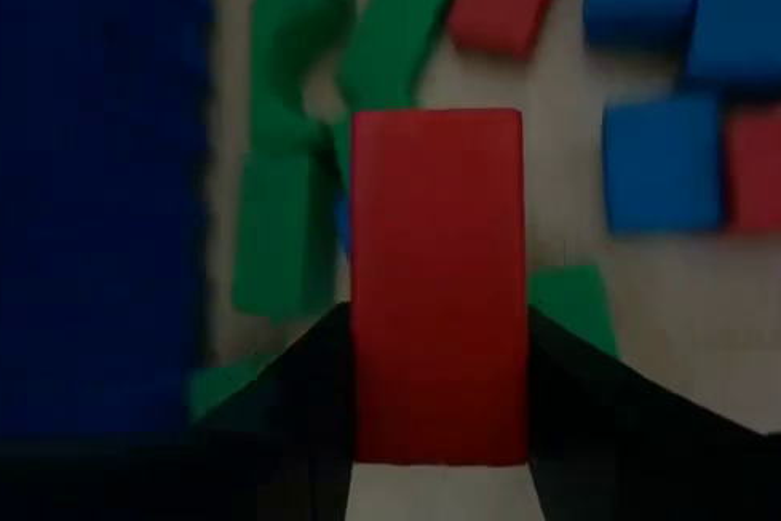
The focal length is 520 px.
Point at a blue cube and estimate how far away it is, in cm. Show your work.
Pixel: (660, 135)
Edges: (658, 101), (665, 232)
Apparent span = sqrt((665 - 658)^2 + (232 - 101)^2) = 131 px
Physical span: about 3.8 cm
Depth = focal length * physical span / apparent span = 520 * 3.8 / 131 = 15.1 cm
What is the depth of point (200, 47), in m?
0.227
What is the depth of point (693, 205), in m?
0.145
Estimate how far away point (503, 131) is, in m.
0.085
